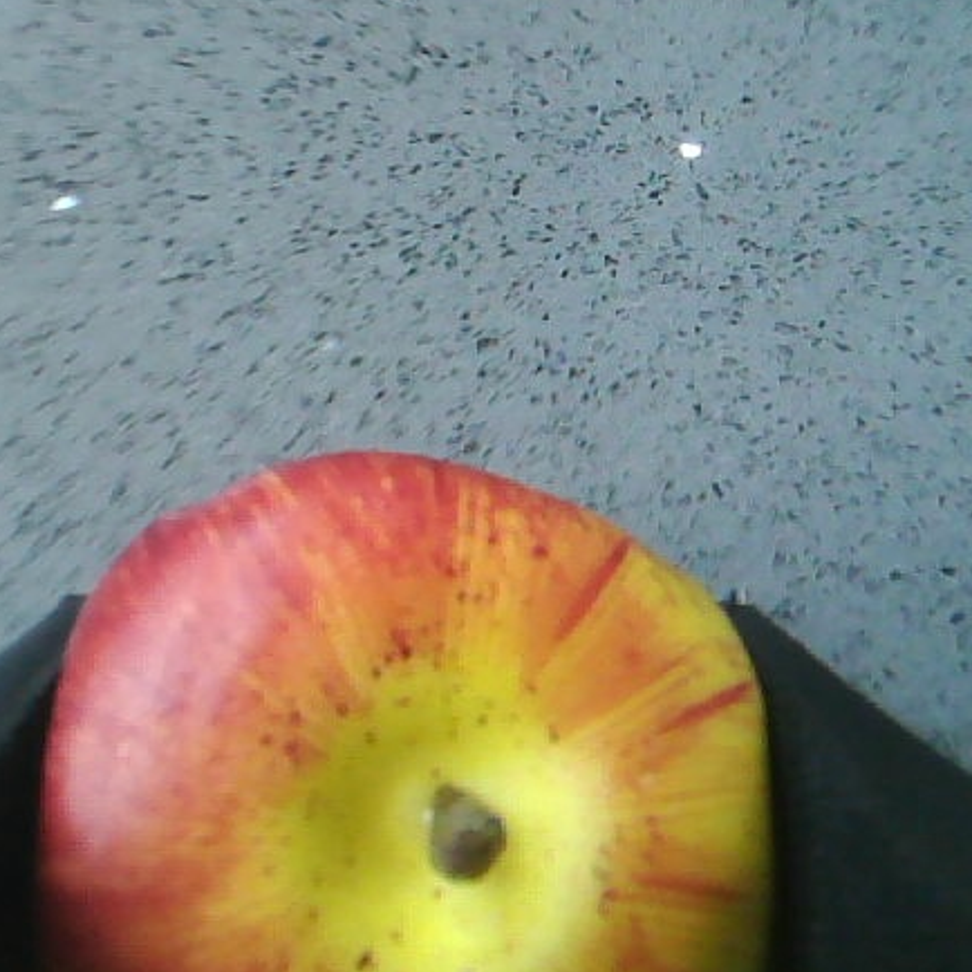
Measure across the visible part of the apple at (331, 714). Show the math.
Physical span ≈ 6.2 cm
Edges: (54, 714), (762, 714)
Apparent span = 762 - 54 = 708 px
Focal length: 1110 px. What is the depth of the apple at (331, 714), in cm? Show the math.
Depth = focal length · physical span / apparent span = 1110 · 6.2 / 708 = 9.7 cm
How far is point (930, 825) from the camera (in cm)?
7.7
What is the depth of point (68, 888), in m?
0.090
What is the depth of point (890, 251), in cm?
24.8
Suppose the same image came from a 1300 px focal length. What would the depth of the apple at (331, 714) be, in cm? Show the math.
Depth = focal length · physical span / apparent span = 1300 · 6.2 / 708 = 11.4 cm
